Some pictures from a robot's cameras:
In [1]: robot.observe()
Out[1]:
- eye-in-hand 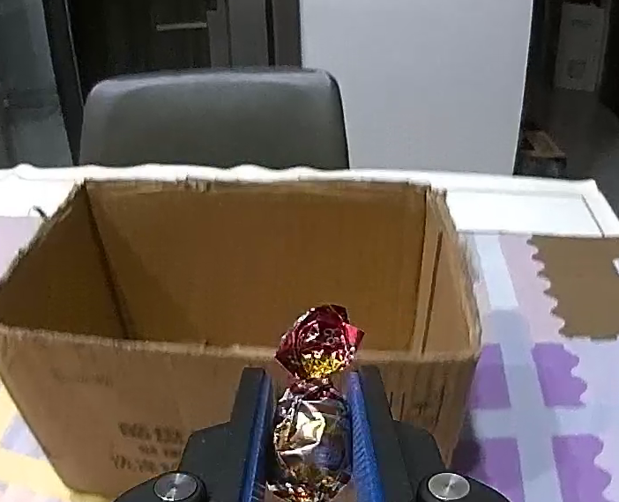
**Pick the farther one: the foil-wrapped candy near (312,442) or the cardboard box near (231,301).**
The cardboard box.

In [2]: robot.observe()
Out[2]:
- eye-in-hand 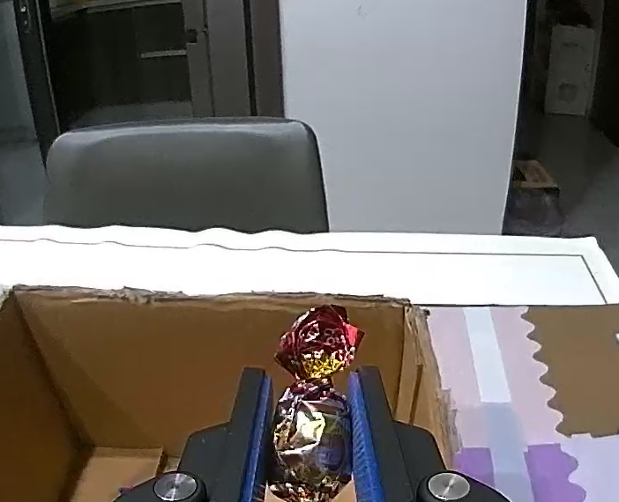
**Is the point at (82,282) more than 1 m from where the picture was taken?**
No.

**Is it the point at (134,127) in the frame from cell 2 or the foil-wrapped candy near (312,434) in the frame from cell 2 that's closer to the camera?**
The foil-wrapped candy near (312,434) in the frame from cell 2.

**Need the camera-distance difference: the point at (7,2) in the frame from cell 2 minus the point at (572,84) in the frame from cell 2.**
-1.735 m.

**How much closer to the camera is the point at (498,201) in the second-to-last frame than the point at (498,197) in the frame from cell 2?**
0.804 m.

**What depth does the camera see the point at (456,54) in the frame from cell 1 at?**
1.302 m.

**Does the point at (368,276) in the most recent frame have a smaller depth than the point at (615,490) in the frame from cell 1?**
No.

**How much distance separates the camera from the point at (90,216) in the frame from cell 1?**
0.350 m.

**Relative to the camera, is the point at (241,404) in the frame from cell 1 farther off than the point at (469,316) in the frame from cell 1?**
No.

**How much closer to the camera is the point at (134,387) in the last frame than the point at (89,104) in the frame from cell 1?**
0.400 m.

